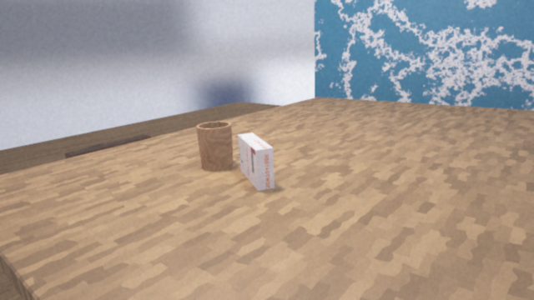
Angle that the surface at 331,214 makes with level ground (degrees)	0 deg
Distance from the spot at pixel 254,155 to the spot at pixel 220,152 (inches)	3.9 inches
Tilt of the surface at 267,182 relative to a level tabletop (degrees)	90 deg
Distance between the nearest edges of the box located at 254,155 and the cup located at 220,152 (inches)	0.7 inches
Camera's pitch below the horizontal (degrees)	17 deg
